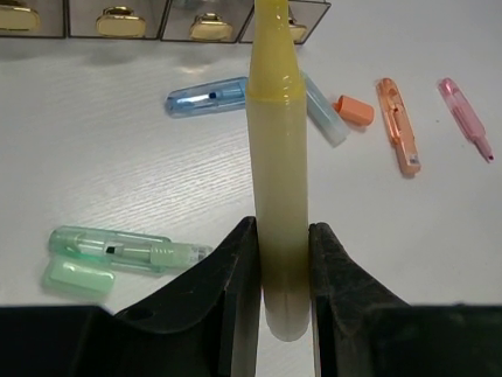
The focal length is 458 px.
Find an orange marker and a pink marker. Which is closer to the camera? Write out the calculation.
Orange marker: pixel (398, 124), depth ~ 50.5 cm
Pink marker: pixel (465, 117), depth ~ 56.0 cm
Comparison: 50.5 < 56.0
Answer: orange marker
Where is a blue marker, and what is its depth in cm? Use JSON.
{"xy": [206, 99], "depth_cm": 41.7}
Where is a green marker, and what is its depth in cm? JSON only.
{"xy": [115, 247], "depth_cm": 34.0}
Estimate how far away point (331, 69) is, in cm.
50.8
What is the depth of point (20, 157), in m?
0.340
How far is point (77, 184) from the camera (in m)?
0.350
